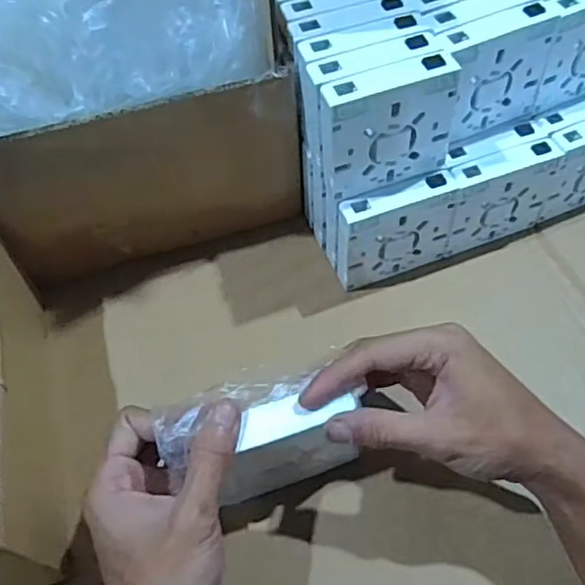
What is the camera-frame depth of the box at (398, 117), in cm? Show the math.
Opposite edges: (450, 56), (327, 200)
Actual size across the line of sight: about 12.3 cm
Size in pixels = sqrt((450 - 327)^2 + (200 - 56)^2) = 189 px
Focal length: about 630 px
Distance = focal length * actual size / size in pixels = 630 * 12.3 / 189 = 41.0 cm
